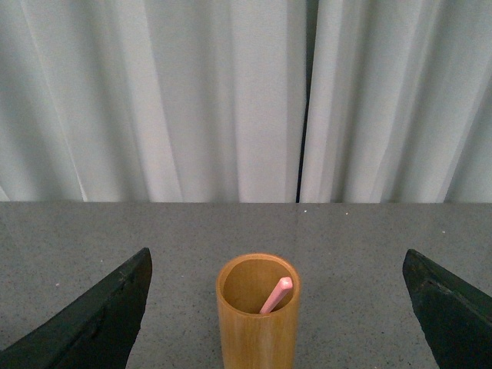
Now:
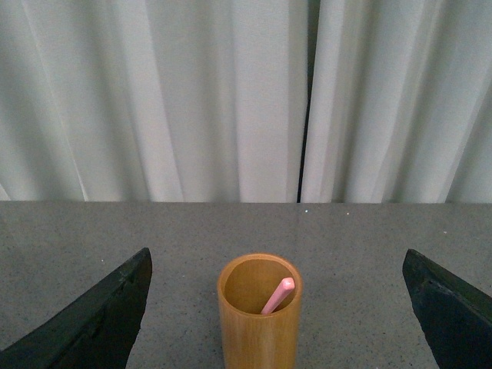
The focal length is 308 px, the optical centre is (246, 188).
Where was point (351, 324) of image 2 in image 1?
[350, 323]
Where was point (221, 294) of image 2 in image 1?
[219, 293]
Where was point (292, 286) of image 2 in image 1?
[290, 285]
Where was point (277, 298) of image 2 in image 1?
[275, 298]
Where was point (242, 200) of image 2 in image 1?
[241, 200]
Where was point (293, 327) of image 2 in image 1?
[291, 327]
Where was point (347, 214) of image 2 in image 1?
[346, 213]
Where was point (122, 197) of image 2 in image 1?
[121, 197]
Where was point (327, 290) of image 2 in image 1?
[326, 289]
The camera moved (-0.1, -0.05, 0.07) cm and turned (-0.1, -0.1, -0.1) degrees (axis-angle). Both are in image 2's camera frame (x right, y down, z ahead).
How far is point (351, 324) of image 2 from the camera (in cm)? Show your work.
In image 1: (350, 323)
Lens distortion: small
Without the rotation = (350, 323) rotated by (0.1, 0.1, 0.1) degrees = (350, 323)
Disparity in x = 350 - 351 = -1 px, too small to triangulate
Depth ≈ 39.7 cm
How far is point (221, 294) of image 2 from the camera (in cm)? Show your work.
In image 1: (219, 293)
Lens distortion: small
Without the rotation = (219, 293) rotated by (0.1, 0.1, 0.1) degrees = (219, 292)
Disparity in x = 219 - 221 = -2 px, too small to triangulate
Depth ≈ 27.7 cm
